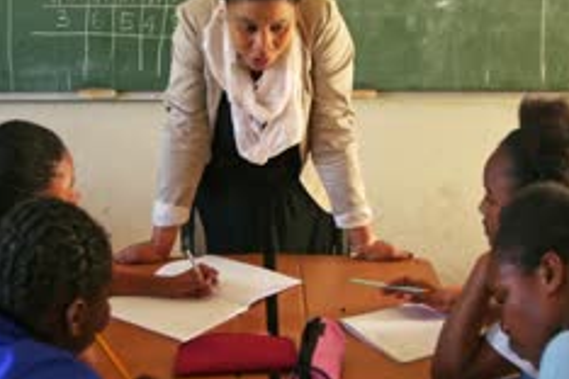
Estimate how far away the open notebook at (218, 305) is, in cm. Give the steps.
Endpoints: (111, 311), (300, 281)
Real size: about 37.5 cm
Size in the image = sqrt((300 - 111)^2 + (311 - 281)^2) = 191 px
Focal length: about 940 px
Distance = focal length * real size / size in the image = 940 * 37.5 / 191 = 184.6 cm
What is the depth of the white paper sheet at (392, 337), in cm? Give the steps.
Endpoints: (348, 333), (444, 315)
Real size: about 18.0 cm
Size in the image = sqrt((444 - 348)^2 + (333 - 315)^2) = 98 px
Distance = focal length * real size / size in the image = 940 * 18.0 / 98 = 172.7 cm
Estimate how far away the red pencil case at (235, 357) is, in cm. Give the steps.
Endpoints: (174, 356), (297, 350)
Real size: about 20.6 cm
Size in the image = sqrt((297 - 174)^2 + (356 - 350)^2) = 123 px
Distance = focal length * real size / size in the image = 940 * 20.6 / 123 = 157.4 cm
